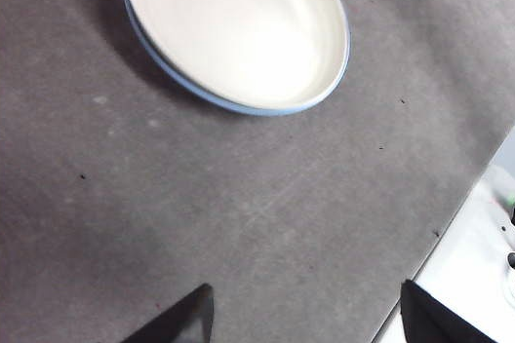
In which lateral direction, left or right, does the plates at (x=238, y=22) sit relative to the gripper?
That's left.

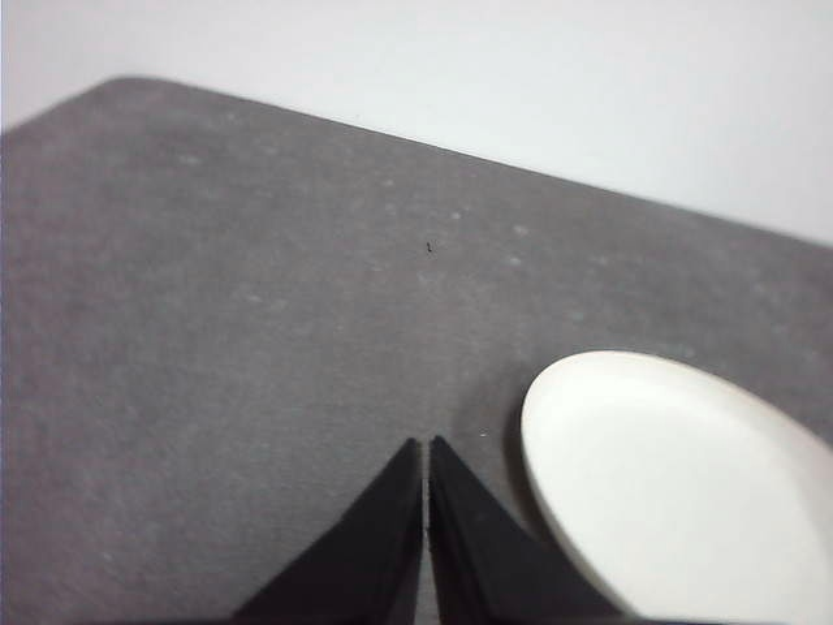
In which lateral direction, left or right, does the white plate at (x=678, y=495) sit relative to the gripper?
That's right.

